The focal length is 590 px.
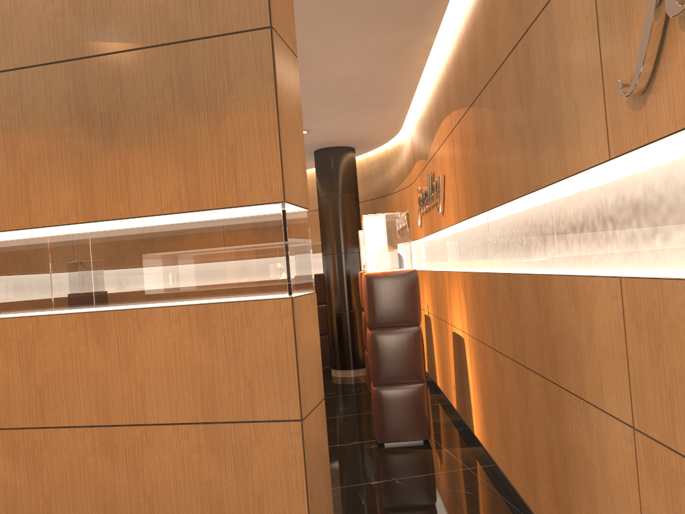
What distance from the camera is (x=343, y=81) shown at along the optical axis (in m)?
5.59

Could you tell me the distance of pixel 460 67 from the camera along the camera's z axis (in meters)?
4.31

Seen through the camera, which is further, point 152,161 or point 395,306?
point 395,306

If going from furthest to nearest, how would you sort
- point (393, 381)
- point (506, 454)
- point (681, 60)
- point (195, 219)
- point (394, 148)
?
point (394, 148) → point (393, 381) → point (506, 454) → point (195, 219) → point (681, 60)

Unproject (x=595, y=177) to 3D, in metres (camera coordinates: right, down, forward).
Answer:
(0.93, -0.29, 2.17)

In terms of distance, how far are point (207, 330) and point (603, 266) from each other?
1613 millimetres

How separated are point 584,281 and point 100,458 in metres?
2.22

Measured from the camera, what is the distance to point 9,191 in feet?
9.06

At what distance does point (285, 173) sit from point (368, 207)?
6946mm

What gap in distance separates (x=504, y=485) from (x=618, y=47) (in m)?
3.07

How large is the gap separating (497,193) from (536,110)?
2.85 ft

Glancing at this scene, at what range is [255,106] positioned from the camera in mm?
2528

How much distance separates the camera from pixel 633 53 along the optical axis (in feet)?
5.96

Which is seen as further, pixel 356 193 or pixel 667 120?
pixel 356 193

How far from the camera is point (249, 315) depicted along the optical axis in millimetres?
2529

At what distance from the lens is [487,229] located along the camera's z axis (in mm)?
3893

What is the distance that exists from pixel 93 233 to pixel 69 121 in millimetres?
524

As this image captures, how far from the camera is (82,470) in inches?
106

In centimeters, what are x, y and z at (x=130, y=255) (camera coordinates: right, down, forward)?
(-95, -1, 265)

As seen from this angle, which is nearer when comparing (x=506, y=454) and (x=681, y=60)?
(x=681, y=60)

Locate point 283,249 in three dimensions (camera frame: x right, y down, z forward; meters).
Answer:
(-0.25, -0.03, 2.51)

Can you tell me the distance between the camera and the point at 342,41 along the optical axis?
4600 millimetres

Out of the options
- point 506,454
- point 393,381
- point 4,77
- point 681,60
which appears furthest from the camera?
point 393,381
